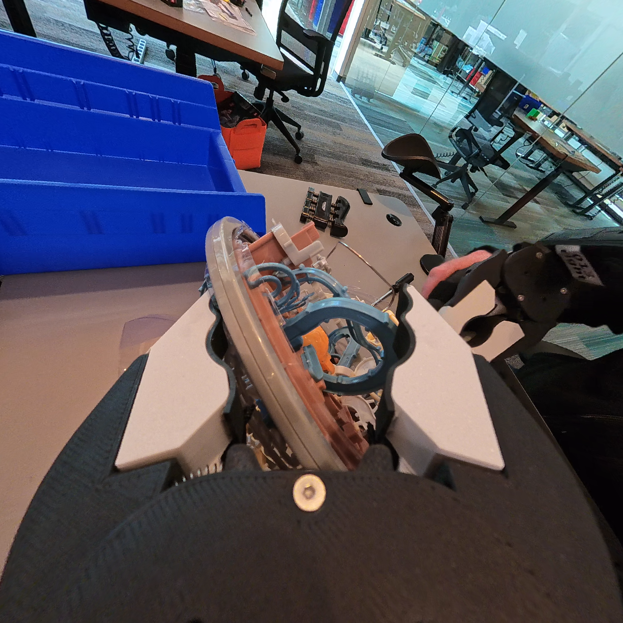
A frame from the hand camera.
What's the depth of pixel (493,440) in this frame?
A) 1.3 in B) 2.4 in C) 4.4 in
B)
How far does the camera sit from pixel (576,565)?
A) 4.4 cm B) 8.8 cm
A)
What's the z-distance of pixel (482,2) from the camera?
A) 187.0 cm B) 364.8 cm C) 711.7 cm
A)
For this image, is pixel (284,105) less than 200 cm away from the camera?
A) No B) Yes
A)
